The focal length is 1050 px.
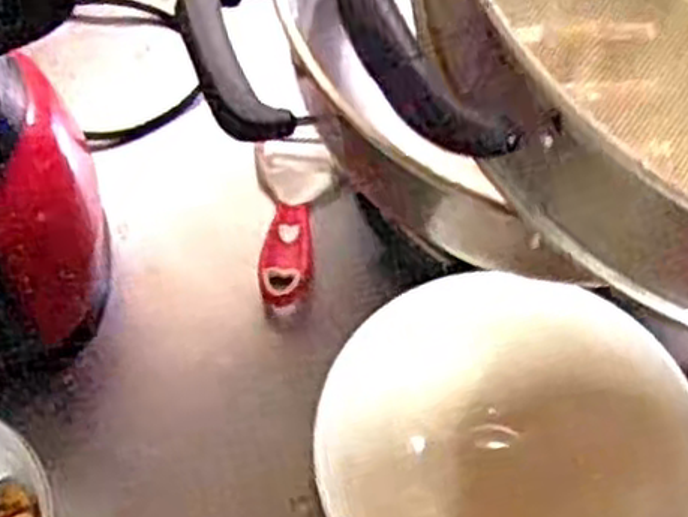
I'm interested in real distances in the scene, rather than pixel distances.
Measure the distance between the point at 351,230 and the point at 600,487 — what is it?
0.24 meters

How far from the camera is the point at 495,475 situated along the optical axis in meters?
0.63

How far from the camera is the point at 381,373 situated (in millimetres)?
608

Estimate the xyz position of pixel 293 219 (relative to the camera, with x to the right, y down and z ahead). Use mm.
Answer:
(-35, -27, 726)

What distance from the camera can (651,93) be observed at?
435mm

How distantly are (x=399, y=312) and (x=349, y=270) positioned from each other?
0.11 meters

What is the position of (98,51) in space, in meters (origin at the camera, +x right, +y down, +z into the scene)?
(-0.183, -0.154, 0.780)

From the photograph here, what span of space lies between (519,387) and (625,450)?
0.07m

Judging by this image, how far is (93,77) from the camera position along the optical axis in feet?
2.53

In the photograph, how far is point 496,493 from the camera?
24.61 inches

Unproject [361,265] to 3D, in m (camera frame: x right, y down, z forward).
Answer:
(0.012, 0.006, 0.725)

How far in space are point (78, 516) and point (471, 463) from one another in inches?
11.09

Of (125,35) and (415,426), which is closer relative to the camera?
(415,426)

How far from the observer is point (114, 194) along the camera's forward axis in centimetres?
74.7

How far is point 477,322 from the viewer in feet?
2.05

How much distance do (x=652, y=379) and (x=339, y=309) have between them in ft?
0.72

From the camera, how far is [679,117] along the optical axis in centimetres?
43.0

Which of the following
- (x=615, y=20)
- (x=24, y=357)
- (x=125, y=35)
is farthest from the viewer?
(x=125, y=35)

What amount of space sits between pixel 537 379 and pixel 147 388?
0.899 ft

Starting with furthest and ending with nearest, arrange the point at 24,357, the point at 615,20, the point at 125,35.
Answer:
the point at 125,35
the point at 24,357
the point at 615,20

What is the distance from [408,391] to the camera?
0.62 m

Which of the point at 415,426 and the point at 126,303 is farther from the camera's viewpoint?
the point at 126,303

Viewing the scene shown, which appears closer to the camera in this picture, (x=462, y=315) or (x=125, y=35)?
(x=462, y=315)
